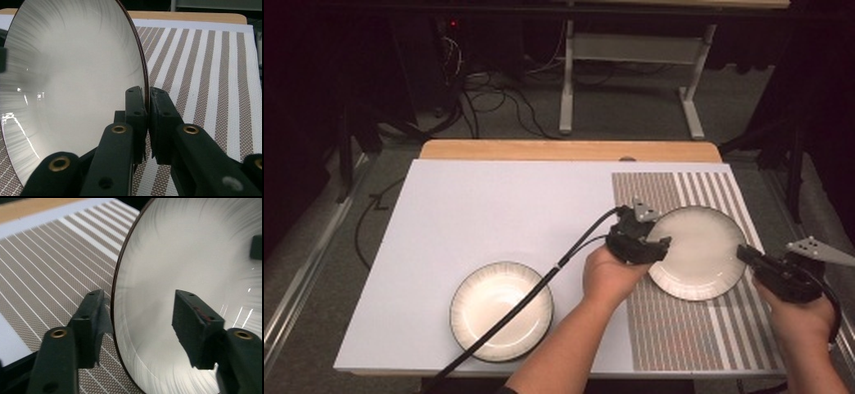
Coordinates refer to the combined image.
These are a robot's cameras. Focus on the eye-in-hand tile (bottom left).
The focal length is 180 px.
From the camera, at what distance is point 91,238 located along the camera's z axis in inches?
10.99

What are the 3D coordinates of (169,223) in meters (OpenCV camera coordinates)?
(0.028, -0.054, 0.132)

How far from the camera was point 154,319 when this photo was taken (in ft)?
0.480

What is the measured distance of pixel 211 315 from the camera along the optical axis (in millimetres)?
76

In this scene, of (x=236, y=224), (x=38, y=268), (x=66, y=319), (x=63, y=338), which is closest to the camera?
(x=63, y=338)

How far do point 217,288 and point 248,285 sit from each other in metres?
0.037

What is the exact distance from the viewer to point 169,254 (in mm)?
144

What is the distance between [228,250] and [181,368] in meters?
0.119

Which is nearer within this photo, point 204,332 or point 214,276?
point 204,332

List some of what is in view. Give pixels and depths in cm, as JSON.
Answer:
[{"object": "plate", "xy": [203, 259], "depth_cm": 16.5}]

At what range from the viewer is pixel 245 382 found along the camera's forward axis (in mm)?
53

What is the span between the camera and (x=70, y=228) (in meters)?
0.286

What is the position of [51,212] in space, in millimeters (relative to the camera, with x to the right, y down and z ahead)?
(-142, -150, 308)

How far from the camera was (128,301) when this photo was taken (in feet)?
0.418

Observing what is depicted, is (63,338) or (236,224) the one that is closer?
(63,338)

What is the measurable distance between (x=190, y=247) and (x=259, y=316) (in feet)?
0.370

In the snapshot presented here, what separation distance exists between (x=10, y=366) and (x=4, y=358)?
120mm

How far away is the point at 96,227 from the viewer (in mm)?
300
